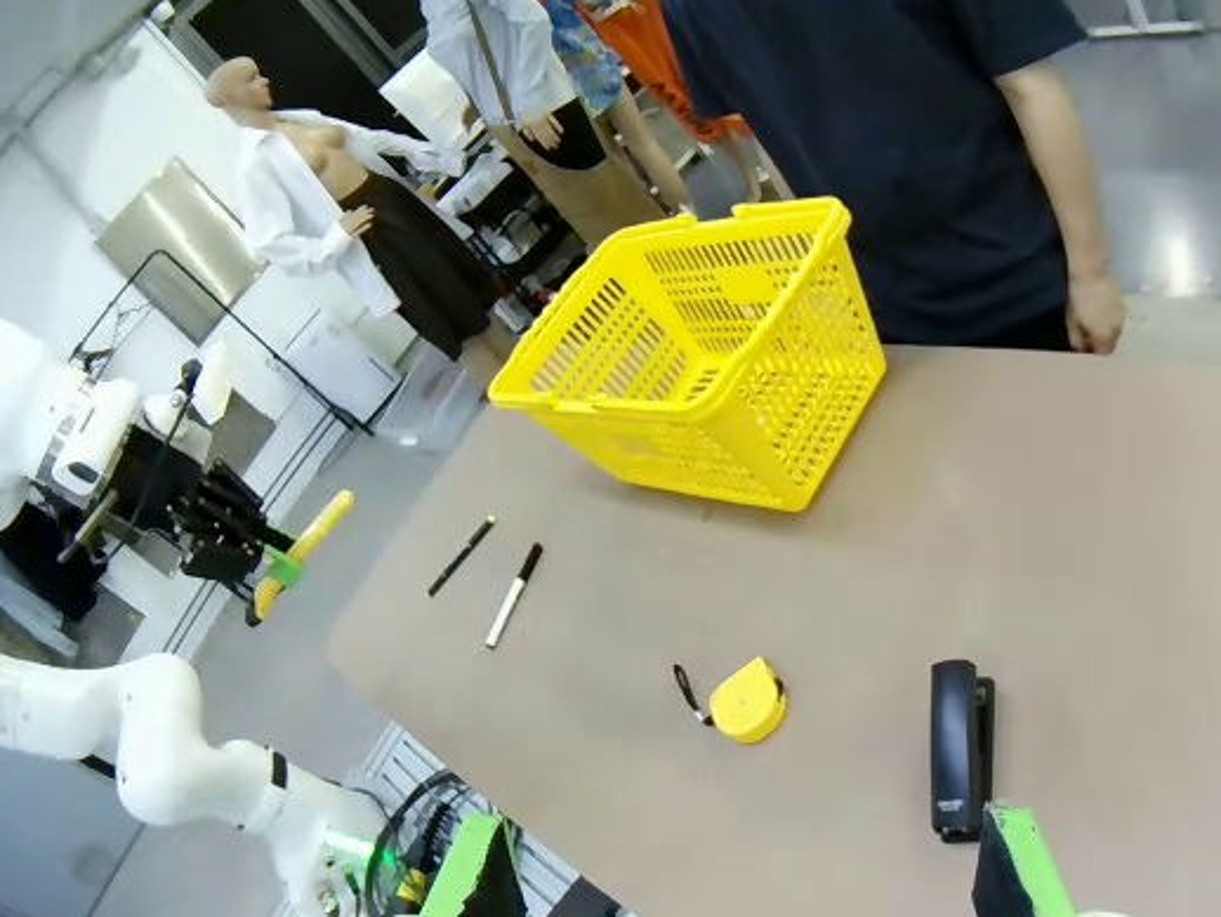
The camera is separated from the black stapler by 0.535m.
Lengthwise, the black stapler comes in at around 0.119m.
The camera is separated from the yellow basket by 0.642m.
A string stretched from the small yellow tape measure near (748, 706) to the black stapler near (962, 706) would measure 0.192m.
